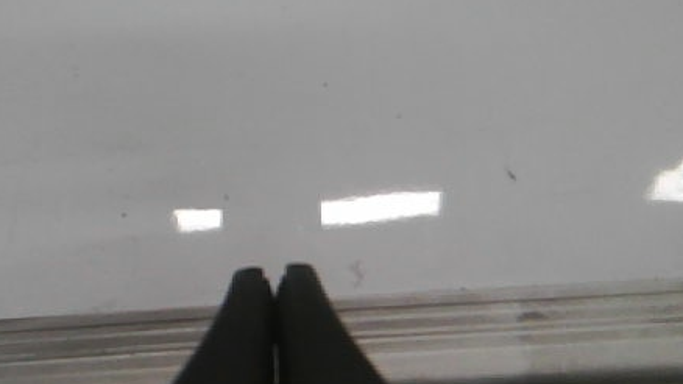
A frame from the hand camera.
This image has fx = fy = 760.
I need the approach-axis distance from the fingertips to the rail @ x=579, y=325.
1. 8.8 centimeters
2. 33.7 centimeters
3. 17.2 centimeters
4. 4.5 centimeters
4.
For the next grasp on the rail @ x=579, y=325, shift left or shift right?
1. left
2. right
2.
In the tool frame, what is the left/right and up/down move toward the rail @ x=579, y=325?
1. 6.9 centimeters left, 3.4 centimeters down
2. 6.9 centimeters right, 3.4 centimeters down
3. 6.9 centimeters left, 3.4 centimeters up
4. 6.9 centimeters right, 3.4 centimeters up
2.
